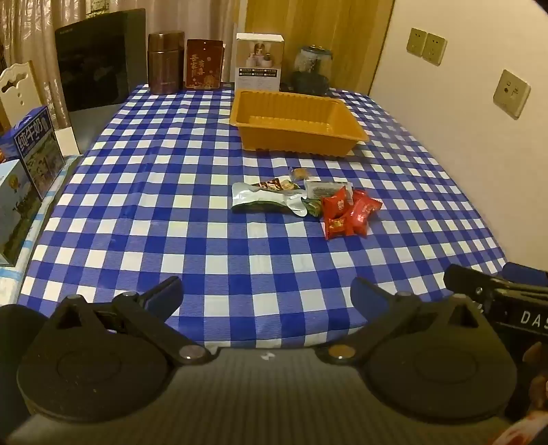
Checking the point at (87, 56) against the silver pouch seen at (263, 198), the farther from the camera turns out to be the point at (87, 56).
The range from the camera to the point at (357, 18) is 652 millimetres.
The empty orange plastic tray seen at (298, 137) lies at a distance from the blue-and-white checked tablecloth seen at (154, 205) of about 290 millimetres.
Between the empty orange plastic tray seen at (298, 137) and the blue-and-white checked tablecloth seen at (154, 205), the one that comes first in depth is the blue-and-white checked tablecloth.
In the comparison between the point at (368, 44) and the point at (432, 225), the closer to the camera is the point at (432, 225).
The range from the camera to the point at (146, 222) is 338 millimetres.
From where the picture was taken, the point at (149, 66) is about 602 millimetres away.
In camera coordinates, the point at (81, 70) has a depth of 667 millimetres.
